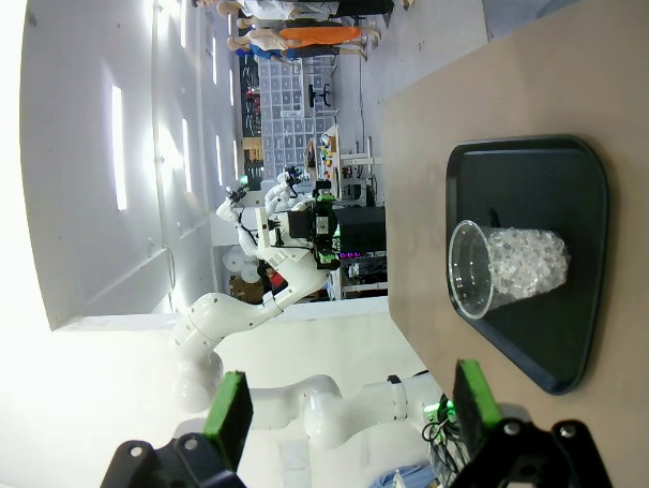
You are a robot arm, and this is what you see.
**Please report the distance between the lens and the surface at (563, 388). (Unit: metres) Reply in plain English.**
0.326 meters.

**dist the surface at (563, 434) to the surface at (219, 445), in metres? Reply in plain English.**
Roughly 0.104 meters.

**Distance from the surface at (87, 386) to the surface at (634, 338), in metres? Reply in plain English.**
They're about 1.363 meters apart.

